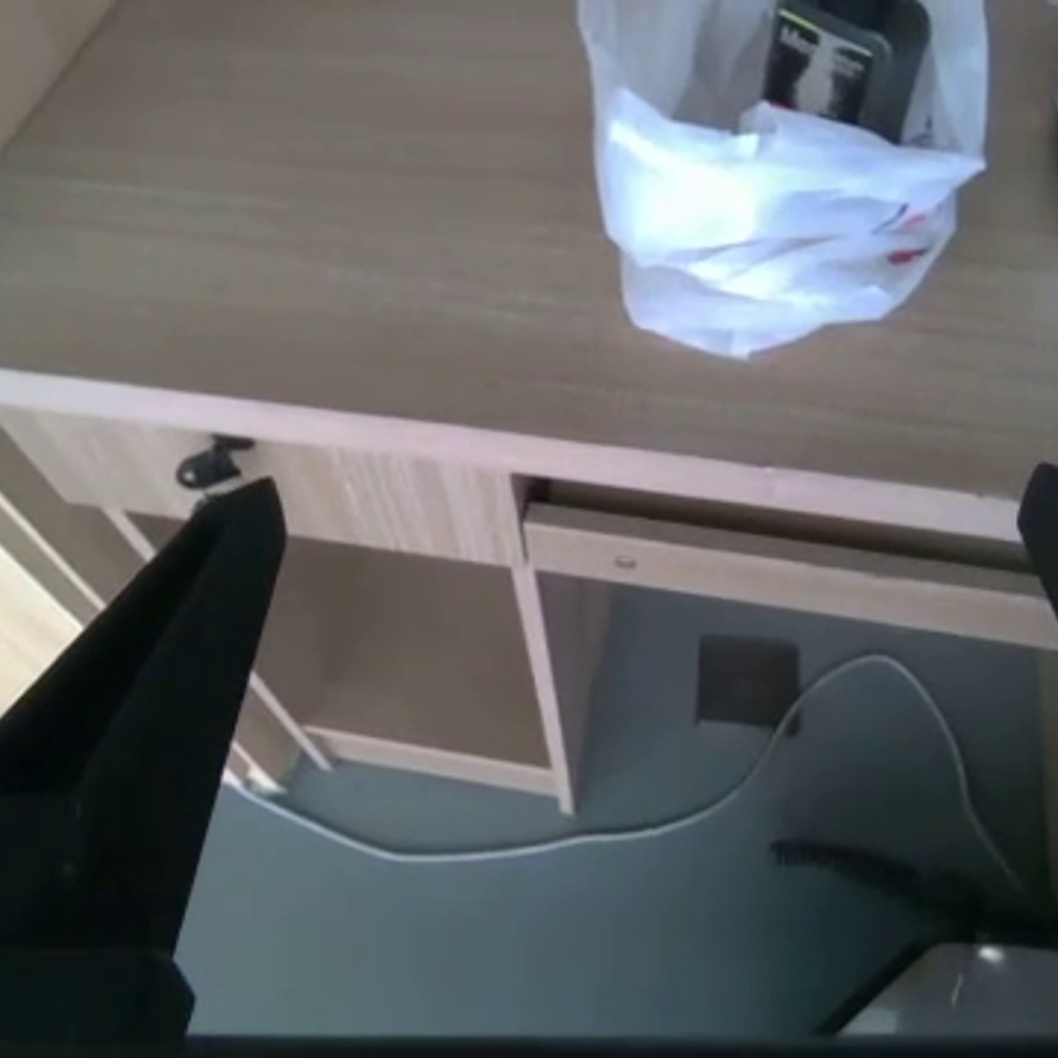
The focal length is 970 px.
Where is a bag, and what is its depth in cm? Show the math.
Pixel: (777, 216)
Edges: (598, 179), (971, 179)
Size in the image = 971 - 598 = 373 px
Actual size ~ 14.5 cm
Depth = focal length * actual size / size in the image = 970 * 14.5 / 373 = 37.7 cm
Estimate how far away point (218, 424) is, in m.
0.419
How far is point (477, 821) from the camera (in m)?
0.944
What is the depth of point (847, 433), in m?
0.381
